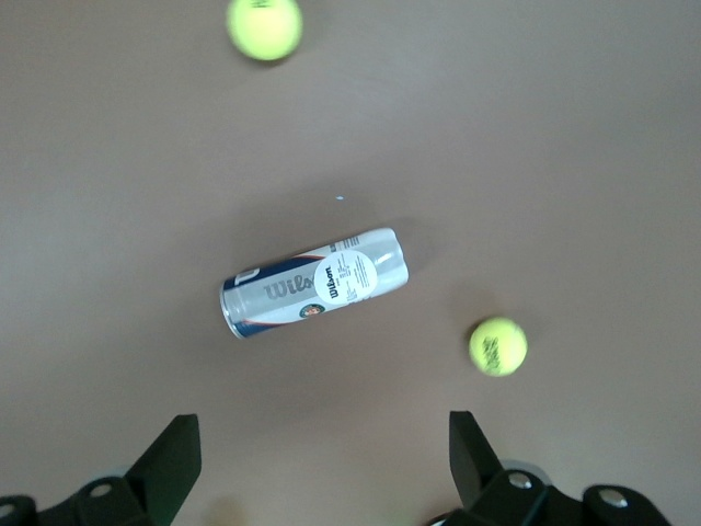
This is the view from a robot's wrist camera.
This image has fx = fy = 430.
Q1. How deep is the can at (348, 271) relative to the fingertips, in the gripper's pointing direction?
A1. 30.8 cm

